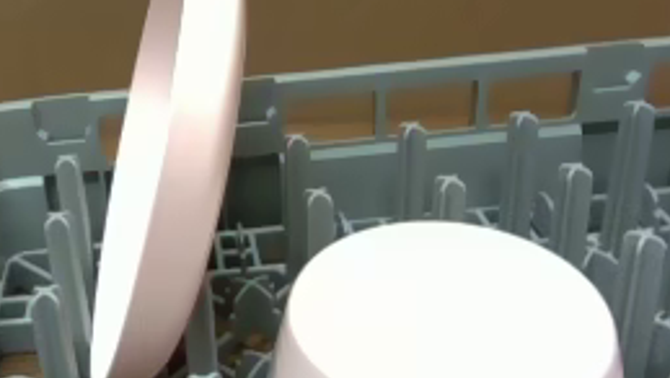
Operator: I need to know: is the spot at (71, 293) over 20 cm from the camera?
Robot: yes
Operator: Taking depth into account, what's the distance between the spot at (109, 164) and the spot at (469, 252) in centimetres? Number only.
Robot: 21.1
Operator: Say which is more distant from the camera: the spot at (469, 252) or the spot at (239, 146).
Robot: spot at (239, 146)
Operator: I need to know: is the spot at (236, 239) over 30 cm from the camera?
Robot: yes
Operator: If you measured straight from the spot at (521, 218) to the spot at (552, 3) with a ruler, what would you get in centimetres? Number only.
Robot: 23.0
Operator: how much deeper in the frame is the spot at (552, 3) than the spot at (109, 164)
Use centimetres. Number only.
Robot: 19.0
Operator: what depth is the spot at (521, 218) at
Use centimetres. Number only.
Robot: 44.9
